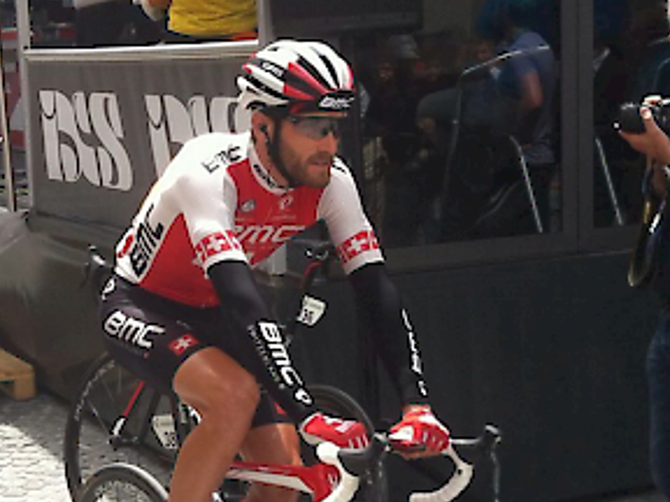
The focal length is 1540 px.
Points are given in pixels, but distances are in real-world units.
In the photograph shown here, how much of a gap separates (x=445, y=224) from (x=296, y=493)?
2.17m

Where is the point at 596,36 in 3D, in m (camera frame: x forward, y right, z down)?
(5.88, 0.99, -0.82)

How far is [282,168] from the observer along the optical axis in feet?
12.1

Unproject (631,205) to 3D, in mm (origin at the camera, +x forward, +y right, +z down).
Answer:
(6067, 1163, -178)

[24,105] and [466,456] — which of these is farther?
[24,105]

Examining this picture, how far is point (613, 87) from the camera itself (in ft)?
19.5

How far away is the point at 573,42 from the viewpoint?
5.82 metres

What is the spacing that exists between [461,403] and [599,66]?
1.40m

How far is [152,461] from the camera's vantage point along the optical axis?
5.49 metres

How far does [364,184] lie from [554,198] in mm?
800

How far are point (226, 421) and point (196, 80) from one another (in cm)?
273

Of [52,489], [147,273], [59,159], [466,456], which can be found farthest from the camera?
[59,159]

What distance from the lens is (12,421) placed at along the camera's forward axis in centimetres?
777

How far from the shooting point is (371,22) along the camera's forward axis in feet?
17.9

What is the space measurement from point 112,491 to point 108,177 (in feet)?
10.9

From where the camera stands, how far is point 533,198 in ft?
19.2

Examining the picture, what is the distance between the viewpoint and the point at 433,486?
5.52 meters

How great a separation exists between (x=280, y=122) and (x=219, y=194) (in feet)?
0.73

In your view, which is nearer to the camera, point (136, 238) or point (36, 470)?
point (136, 238)

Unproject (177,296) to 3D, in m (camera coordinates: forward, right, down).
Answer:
(4.09, -0.42, 0.12)

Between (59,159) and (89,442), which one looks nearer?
(89,442)

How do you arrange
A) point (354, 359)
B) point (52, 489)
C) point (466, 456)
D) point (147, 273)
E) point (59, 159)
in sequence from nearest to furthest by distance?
point (466, 456)
point (147, 273)
point (354, 359)
point (52, 489)
point (59, 159)

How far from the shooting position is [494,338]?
224 inches
